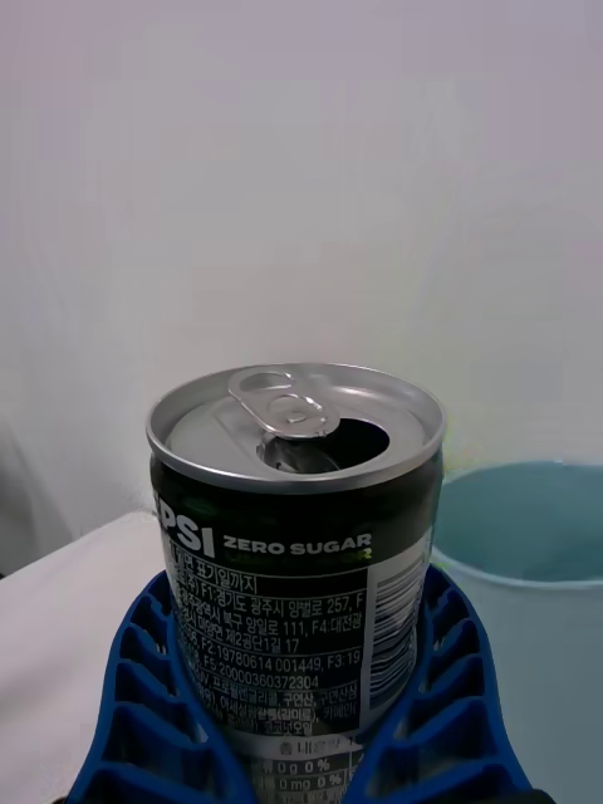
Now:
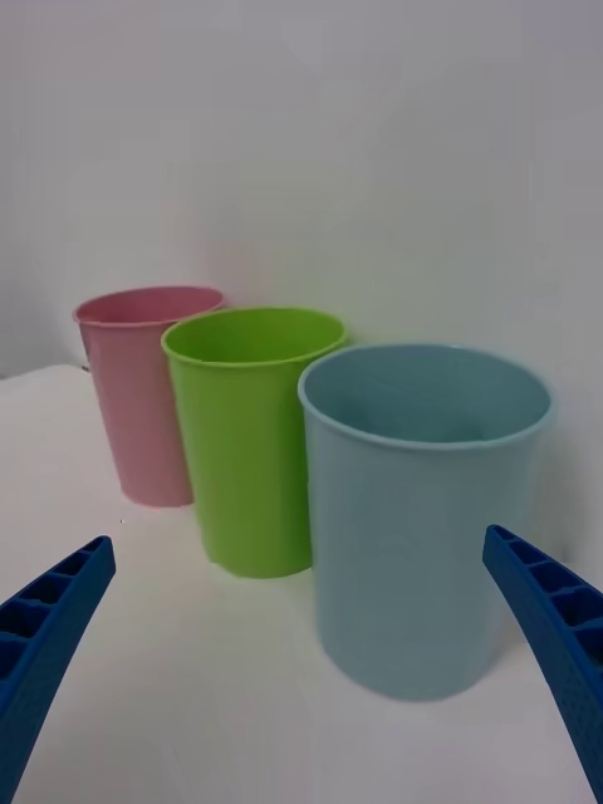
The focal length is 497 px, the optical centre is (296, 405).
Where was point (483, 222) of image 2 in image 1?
[545, 348]
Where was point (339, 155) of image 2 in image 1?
[393, 305]
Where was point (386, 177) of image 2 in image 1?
[442, 320]
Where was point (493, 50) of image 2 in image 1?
[523, 211]
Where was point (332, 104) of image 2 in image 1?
[380, 266]
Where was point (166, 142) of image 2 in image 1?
[224, 310]
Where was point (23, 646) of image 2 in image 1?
on the gripper
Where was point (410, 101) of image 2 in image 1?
[453, 256]
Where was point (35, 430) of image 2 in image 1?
[120, 587]
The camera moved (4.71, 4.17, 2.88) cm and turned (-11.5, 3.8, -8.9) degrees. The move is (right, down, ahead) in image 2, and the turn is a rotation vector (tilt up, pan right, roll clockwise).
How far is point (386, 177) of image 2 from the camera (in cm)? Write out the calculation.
In image 1: (442, 320)
Lens distortion: small
Corrected for the turn = (442, 320) rotated by (11.5, -3.8, 8.9) degrees = (433, 238)
Shift in y = 238 - 177 = 61 px
Pixels from centre = 238 - 405 = -167 px
Depth = (focal length * move down - pixels from centre * move ahead) / shift = (497 * 4.17 - (-167) * 2.88) / 61 = (2072.49 - (-480.96)) / 61 = 2553.45 / 61 = 41.9 cm
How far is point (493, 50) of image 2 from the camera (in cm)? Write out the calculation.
In image 1: (523, 211)
Lens distortion: too large to triangulate
Depth ~ 33.0 cm
